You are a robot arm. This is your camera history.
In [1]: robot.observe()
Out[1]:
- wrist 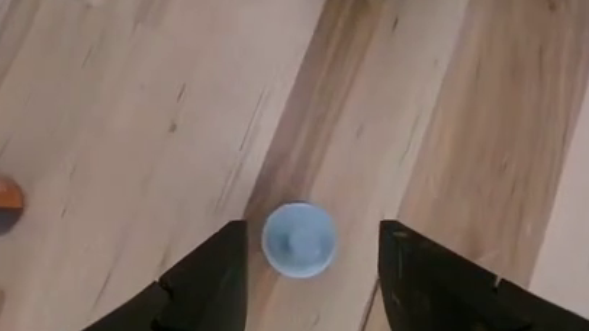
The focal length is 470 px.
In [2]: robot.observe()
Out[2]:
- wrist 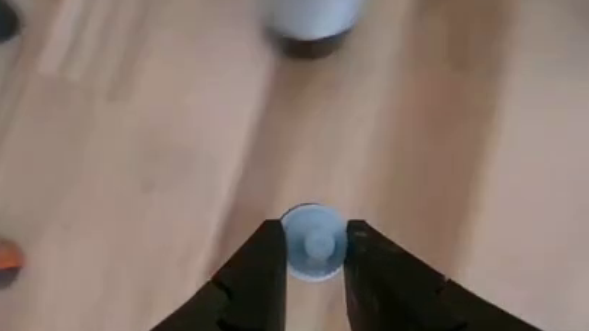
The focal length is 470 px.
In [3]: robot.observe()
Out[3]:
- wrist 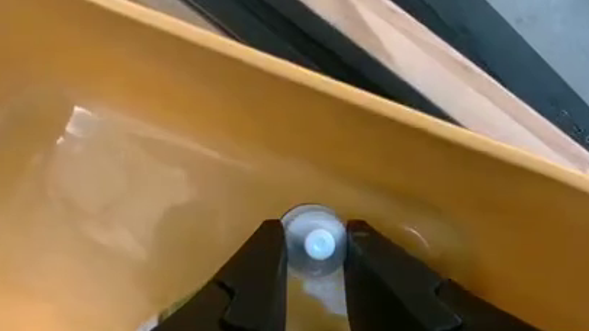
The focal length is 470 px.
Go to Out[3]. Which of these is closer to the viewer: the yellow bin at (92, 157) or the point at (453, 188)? point at (453, 188)
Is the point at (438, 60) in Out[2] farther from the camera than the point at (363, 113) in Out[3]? Yes
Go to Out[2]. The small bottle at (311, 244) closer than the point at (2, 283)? Yes
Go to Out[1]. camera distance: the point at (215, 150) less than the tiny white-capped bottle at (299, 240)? No
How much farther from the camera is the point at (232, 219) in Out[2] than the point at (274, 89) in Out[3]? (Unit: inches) 3.1
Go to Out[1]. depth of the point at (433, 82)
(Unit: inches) 6.0
